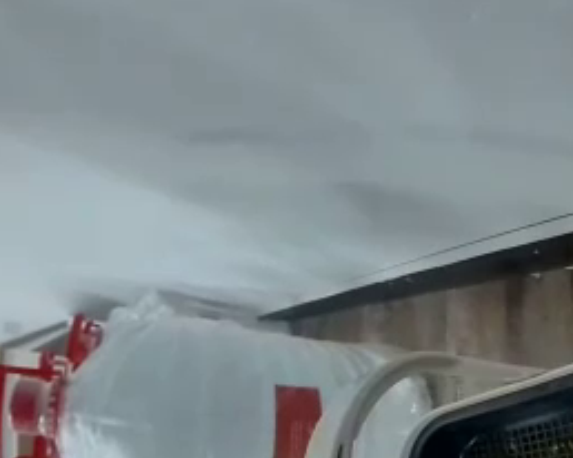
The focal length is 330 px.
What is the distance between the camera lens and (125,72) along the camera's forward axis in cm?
20.5

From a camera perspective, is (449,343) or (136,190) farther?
(449,343)

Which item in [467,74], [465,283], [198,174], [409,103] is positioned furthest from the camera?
[465,283]

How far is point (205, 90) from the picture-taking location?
0.216 meters

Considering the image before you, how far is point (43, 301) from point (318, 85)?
925 millimetres

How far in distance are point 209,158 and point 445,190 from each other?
0.193 meters

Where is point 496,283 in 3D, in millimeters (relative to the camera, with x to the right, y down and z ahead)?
(264, 58, 374)

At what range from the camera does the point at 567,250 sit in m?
0.276

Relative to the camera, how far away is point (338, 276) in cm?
49.7

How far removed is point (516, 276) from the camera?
1.161 ft

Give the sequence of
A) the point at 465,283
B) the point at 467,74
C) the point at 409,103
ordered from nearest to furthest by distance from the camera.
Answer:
the point at 467,74 < the point at 409,103 < the point at 465,283

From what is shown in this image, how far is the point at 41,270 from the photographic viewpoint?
0.609 m

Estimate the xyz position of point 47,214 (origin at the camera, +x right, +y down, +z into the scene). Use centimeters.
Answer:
(-30.4, -3.3, 40.1)

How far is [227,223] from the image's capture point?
0.388 meters

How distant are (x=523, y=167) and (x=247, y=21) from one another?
201 millimetres

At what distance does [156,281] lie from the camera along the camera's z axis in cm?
62.6

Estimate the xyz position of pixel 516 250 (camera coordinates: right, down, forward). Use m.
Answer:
(0.237, 0.011, 0.306)

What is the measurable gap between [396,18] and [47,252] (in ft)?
1.959

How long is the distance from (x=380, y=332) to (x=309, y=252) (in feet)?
0.696

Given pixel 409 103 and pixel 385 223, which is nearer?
pixel 409 103

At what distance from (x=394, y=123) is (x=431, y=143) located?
32mm

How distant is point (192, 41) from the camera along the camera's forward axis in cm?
18.3

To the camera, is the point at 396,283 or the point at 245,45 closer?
the point at 245,45
